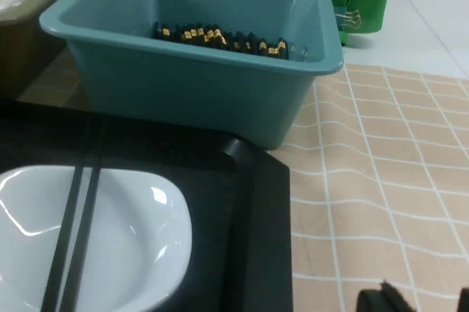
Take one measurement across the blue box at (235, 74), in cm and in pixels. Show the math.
Real size ≈ 19.0 cm
Edge pixels: (80, 74), (326, 74)
Size in pixels = 326 − 80 = 246 px
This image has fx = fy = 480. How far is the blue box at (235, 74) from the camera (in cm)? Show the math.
Depth = focal length × real size / size in pixels = 480 × 19.0 / 246 = 37.1 cm
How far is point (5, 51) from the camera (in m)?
0.371
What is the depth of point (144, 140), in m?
0.397
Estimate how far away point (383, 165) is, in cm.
42.6
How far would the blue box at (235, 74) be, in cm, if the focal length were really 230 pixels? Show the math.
Depth = focal length × real size / size in pixels = 230 × 19.0 / 246 = 17.8 cm
